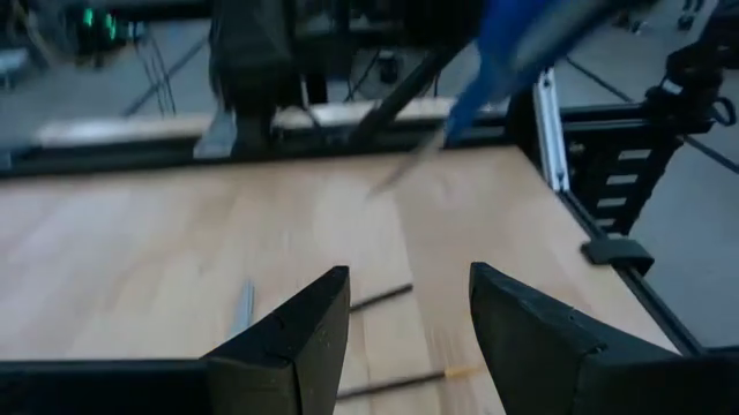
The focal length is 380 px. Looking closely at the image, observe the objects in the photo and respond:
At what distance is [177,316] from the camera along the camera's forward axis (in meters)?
0.316

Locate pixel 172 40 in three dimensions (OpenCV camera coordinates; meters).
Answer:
(-2.184, -1.865, 4.046)

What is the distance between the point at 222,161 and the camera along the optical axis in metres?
0.500

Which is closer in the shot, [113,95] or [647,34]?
[113,95]

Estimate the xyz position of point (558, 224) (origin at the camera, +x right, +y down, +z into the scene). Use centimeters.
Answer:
(19.4, 1.3, 39.0)

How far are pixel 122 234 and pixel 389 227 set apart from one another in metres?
0.289

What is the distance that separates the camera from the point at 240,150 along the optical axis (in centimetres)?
49.5

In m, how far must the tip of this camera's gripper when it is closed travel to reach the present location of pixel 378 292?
0.225

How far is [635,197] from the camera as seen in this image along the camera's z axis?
1.880ft

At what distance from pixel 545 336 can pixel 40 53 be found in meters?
4.979

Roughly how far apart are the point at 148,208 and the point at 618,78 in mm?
3411

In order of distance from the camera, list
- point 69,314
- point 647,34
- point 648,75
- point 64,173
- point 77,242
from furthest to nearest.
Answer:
point 647,34 → point 648,75 → point 64,173 → point 77,242 → point 69,314

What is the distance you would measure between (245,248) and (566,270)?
1.013 feet

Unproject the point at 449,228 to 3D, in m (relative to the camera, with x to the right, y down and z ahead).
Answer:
(0.081, 0.018, 0.392)

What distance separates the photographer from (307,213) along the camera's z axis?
16.52 inches

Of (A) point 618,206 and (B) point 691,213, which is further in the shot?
(B) point 691,213

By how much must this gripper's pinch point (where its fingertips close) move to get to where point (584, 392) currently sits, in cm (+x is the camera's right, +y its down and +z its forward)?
(2.2, 0.9, -5.3)

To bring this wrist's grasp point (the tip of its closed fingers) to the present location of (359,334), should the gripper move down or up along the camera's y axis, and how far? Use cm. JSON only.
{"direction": "down", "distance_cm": 7.9}

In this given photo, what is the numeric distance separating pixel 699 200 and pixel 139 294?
2229 mm

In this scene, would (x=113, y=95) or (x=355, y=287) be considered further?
(x=113, y=95)

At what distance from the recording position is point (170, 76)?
333.8 cm

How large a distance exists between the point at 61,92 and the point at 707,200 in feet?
14.916

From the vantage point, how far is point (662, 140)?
52.2 centimetres

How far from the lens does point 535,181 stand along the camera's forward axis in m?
0.453

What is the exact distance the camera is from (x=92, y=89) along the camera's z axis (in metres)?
3.202

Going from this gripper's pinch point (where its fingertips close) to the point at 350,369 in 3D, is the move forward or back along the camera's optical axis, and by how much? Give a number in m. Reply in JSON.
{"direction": "forward", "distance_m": 0.164}

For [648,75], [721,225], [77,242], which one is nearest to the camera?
[77,242]
